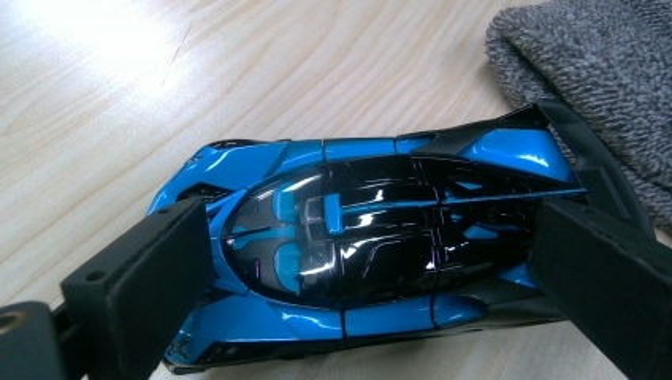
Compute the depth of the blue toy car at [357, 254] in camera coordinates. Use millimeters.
86 mm

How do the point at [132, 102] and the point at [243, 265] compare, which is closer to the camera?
the point at [243, 265]

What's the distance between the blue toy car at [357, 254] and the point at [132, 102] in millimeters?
124 mm

